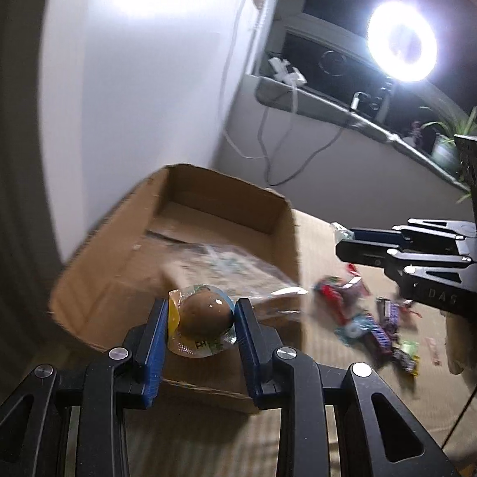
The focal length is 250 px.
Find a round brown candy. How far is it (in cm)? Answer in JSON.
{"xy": [206, 315], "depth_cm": 10.9}
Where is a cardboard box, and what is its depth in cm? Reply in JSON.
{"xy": [105, 293], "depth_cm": 21.4}
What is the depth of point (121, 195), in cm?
24.3
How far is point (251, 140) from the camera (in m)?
0.683
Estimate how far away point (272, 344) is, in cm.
8.4
